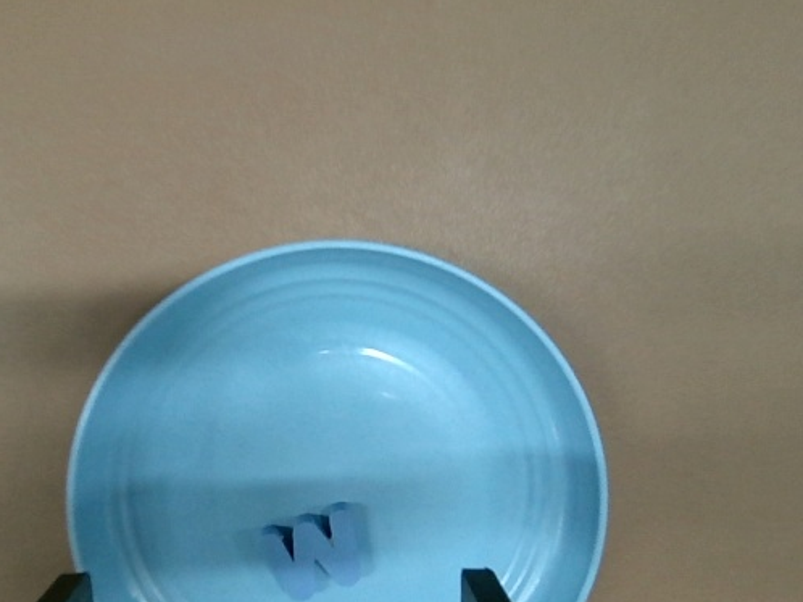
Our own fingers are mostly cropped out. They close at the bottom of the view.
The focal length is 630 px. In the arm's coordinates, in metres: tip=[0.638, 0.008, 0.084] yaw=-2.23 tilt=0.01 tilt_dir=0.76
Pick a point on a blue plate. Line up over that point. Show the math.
Blue plate: at (339, 425)
Spot straight below the gripper: (293, 479)
Gap right in the picture ≈ 0.018 m
Gap up in the picture ≈ 0.022 m
Picture right, in the arm's axes = (cos(yaw), sin(yaw)) = (cos(-2.23), sin(-2.23)) = (-0.612, -0.790)
Picture up, in the arm's axes = (-sin(yaw), cos(yaw)) = (0.790, -0.612)
Move = gap right × picture right + gap up × picture up = 0.018 × (-0.612, -0.790) + 0.022 × (0.790, -0.612) = (0.006, -0.028) m
New position = tip + move = (0.638, 0.008) + (0.006, -0.028) = (0.644, -0.020) m
Distance to move = √(0.006² + (-0.028)²) = 0.029 m
Lined up before the move (within 0.02 m)? 0.029 ≥ 0.02, so no
